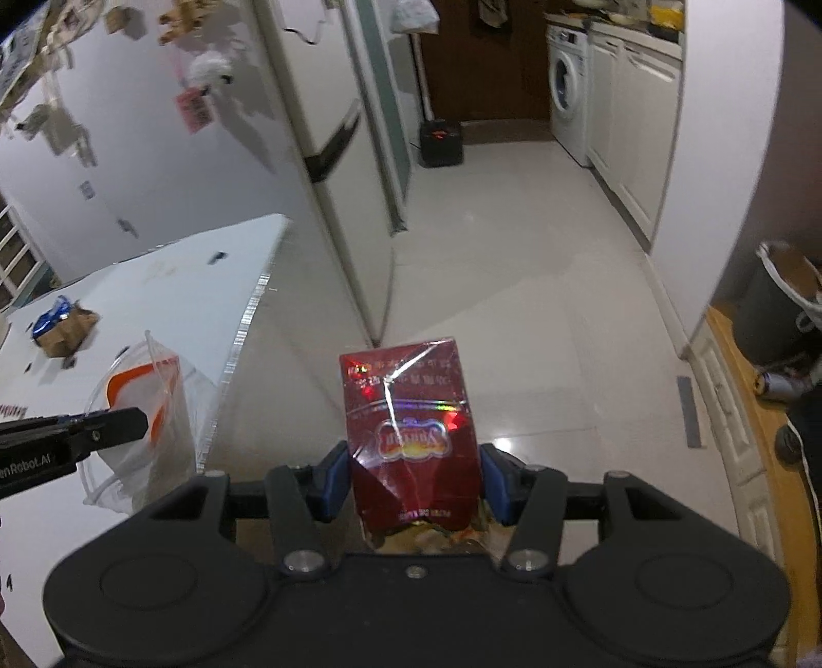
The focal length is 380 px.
### What's the camera's distance to the red foil carton, in cm?
12.9 cm.

### What gripper opening do I need for the red foil carton, in cm?
4.4 cm.

